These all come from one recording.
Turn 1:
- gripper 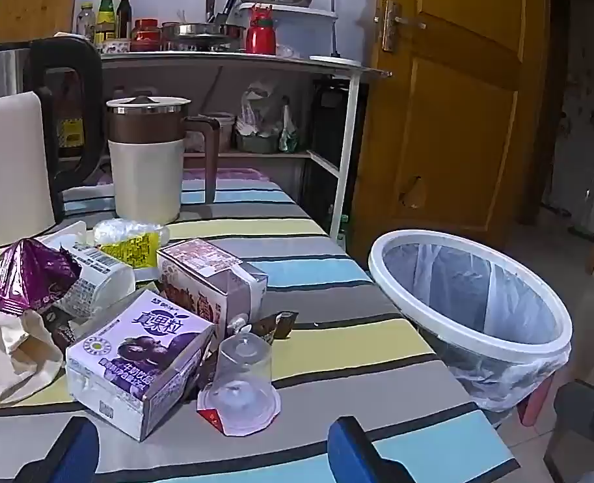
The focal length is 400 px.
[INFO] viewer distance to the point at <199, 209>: 47 cm
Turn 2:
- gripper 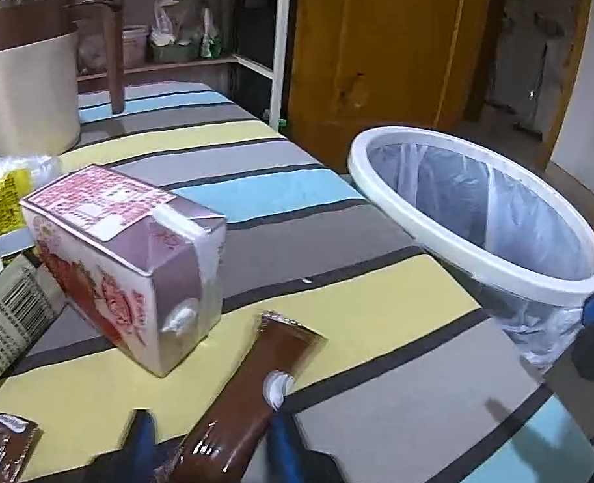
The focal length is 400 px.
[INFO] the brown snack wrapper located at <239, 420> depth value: 11 cm
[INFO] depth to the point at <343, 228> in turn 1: 132 cm
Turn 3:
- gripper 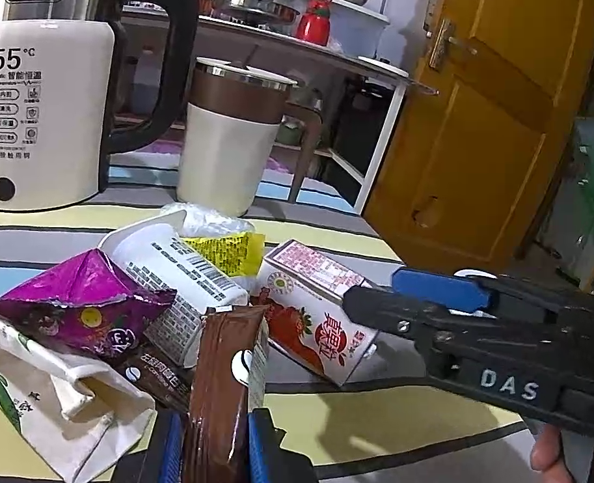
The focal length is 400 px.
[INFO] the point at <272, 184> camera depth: 49 cm
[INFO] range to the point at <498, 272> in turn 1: 49 cm
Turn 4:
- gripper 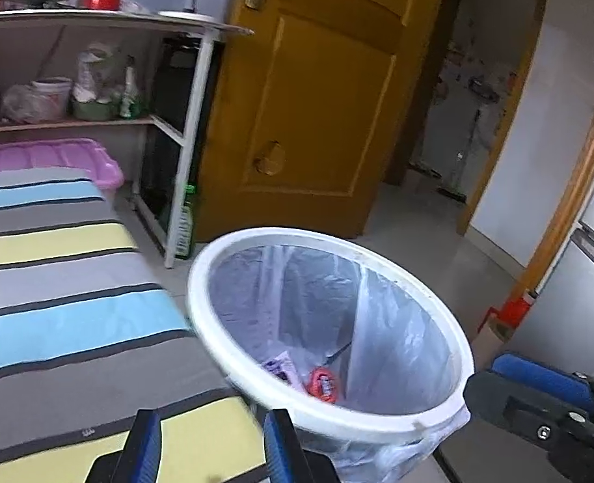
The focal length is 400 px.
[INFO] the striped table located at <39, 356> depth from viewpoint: 18 cm
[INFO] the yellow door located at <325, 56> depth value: 125 cm
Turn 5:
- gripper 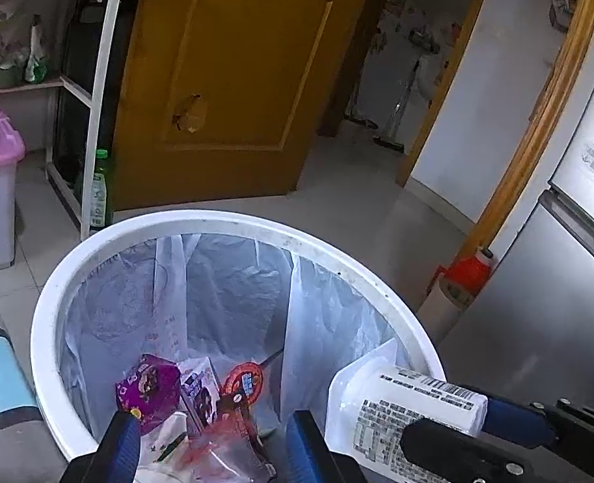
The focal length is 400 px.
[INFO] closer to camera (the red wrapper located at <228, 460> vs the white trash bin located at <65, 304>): the white trash bin
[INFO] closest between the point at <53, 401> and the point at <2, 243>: the point at <53, 401>
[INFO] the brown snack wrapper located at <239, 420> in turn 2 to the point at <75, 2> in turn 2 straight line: 29 cm
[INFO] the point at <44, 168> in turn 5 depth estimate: 117 cm
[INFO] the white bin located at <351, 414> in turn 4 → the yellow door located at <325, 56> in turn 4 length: 126 cm
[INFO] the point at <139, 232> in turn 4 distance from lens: 129 cm
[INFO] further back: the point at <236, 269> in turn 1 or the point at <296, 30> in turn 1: the point at <296, 30> in turn 1
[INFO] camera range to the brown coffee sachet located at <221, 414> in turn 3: 11 cm
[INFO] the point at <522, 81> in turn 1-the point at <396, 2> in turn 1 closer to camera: the point at <396, 2> in turn 1
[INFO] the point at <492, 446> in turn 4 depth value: 92 cm
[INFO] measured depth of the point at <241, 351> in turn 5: 35 cm
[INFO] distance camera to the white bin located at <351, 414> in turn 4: 21 cm
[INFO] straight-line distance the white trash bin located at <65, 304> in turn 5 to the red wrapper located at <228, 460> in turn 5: 15 cm
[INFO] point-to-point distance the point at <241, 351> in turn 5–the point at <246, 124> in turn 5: 111 cm
